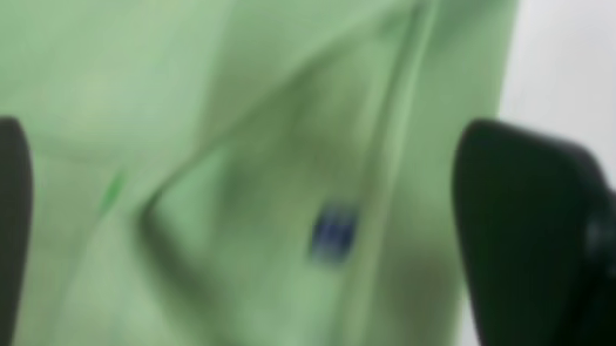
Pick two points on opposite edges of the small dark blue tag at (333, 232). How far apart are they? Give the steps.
Actual size ≈ 1.9 cm
Edge pixels: (328, 262), (339, 205)
Apparent size = sqrt((339 - 328)^2 + (262 - 205)^2) = 58 px
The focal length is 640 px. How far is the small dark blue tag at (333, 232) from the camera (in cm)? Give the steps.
Distance from the camera = focal length * actual size / apparent size = 640 * 1.9 / 58 = 21.0 cm
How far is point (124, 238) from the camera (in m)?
0.231
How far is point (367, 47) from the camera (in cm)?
21.5
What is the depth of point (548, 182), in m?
0.076
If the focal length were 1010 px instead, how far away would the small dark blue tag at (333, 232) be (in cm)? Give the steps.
Distance from the camera = focal length * actual size / apparent size = 1010 * 1.9 / 58 = 33.1 cm
